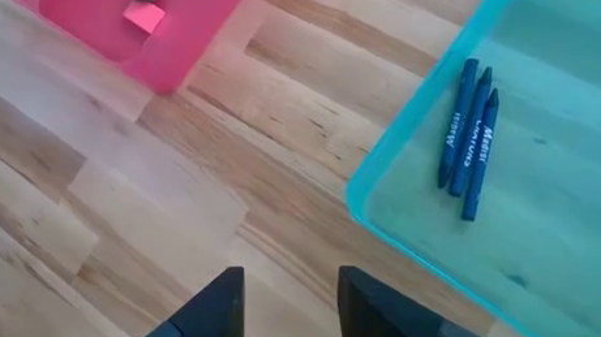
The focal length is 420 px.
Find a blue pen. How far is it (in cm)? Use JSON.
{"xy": [469, 72], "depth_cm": 27.8}
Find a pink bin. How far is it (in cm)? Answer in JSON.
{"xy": [84, 3], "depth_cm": 36.6}
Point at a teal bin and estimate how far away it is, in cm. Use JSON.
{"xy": [556, 258], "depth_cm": 25.7}
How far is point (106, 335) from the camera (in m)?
0.312
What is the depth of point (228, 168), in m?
0.313
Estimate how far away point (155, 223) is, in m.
0.318
